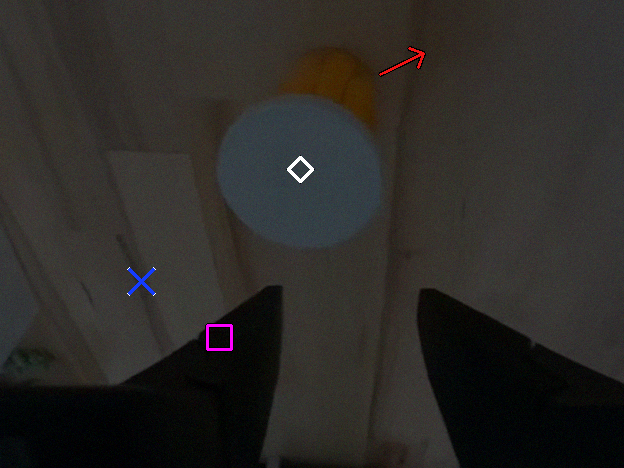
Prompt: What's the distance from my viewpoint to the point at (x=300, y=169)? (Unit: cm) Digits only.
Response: 10.4

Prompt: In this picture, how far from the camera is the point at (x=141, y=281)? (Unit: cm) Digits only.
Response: 24.4

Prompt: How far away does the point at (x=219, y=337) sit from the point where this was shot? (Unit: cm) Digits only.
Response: 7.6

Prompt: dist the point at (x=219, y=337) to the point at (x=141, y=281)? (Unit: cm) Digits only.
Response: 18.7

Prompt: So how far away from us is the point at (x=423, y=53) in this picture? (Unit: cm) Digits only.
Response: 14.8

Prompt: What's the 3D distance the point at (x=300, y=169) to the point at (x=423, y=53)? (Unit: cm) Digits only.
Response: 7.8

